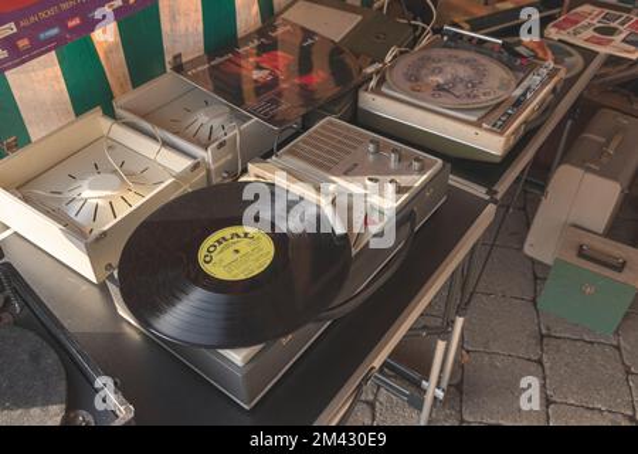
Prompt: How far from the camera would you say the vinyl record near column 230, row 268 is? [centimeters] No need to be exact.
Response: 126 cm from the camera.

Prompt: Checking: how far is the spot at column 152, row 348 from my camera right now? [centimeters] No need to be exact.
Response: Close to 133 cm.

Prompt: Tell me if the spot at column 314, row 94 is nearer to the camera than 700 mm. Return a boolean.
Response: False

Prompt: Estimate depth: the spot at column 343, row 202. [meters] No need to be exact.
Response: Maybe 1.38 m.

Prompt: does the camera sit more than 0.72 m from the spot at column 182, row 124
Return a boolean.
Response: True

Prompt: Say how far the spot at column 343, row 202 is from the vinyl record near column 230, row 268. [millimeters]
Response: It comes to 215 mm.

